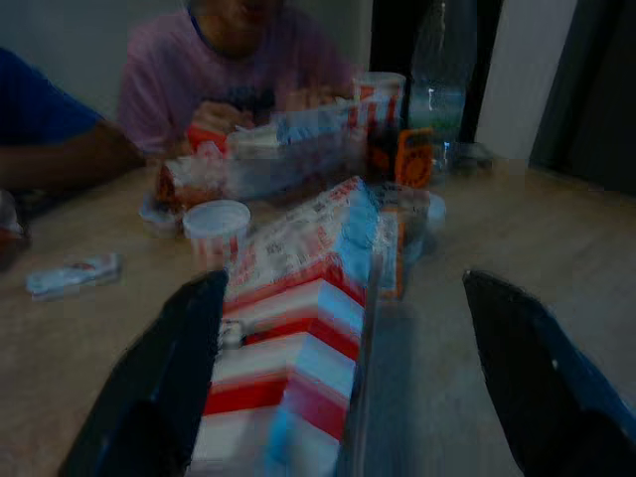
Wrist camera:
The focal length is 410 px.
Determine whether the point at <538, 113> is positioned at a distance of less than 47 cm from the camera. Answer yes or no. -> no
Quick one: the point at <209, 379> nearer the lens than the point at <178, 190>? Answer yes or no. -> yes
How far into the scene is the point at <50, 368>, counting from the camera? Tell me briefly. -> Estimated at 31.0 cm.
Looking at this photo, what's the depth of the point at <411, 156>? Tell me briefly. -> Estimated at 54.2 cm.
What's the straight distance from the point at <538, 113> over to the point at <178, 190>? Tell me briefly. -> Looks like 79.5 cm.
